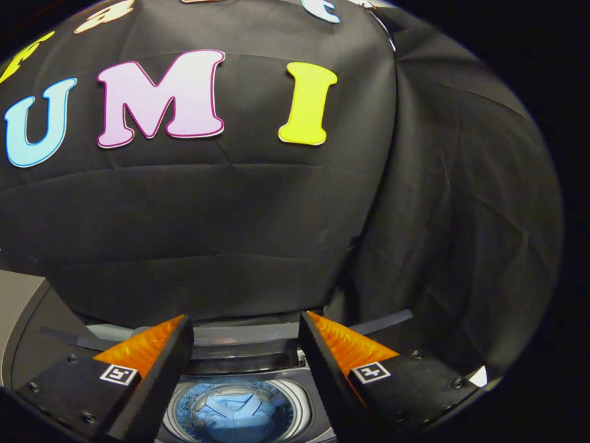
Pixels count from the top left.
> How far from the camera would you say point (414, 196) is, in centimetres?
50.5
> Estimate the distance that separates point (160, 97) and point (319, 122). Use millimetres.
330
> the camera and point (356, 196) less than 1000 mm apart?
yes
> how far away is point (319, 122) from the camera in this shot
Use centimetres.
43.7
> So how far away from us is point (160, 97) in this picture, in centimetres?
29.5
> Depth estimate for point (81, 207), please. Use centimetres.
30.0
